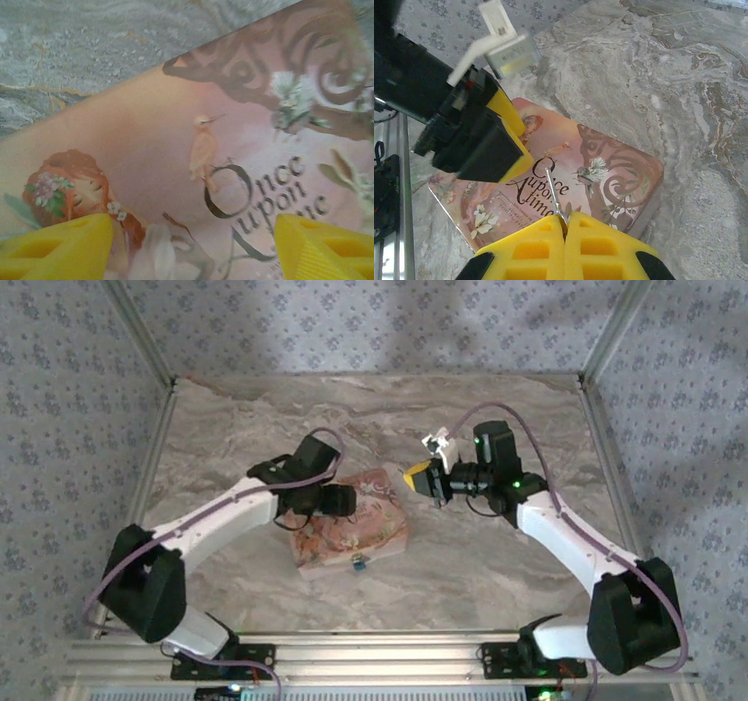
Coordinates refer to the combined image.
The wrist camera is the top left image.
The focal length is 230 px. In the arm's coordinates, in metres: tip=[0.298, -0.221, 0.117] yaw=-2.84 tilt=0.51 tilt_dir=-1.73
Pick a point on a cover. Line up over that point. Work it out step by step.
Cover: pixel (175, 146)
Going straight down, the gripper lands at: (184, 213)
Error right in the picture ≈ -0.004 m
Error up in the picture ≈ 0.033 m
Picture right, in the arm's axes = (cos(yaw), sin(yaw)) = (cos(-2.84), sin(-2.84)) = (-0.955, -0.297)
Picture up, in the arm's axes = (-sin(yaw), cos(yaw)) = (0.297, -0.955)
Move = error right · picture right + error up · picture up = -0.004 · (-0.955, -0.297) + 0.033 · (0.297, -0.955) = (0.014, -0.030) m
Goal = tip + move = (0.298, -0.221) + (0.014, -0.030) = (0.312, -0.251) m
Length of the move = √(0.014² + (-0.030)²) = 0.033 m
Lined up before the move (within 0.02 m)? 0.033 ≥ 0.02, so no
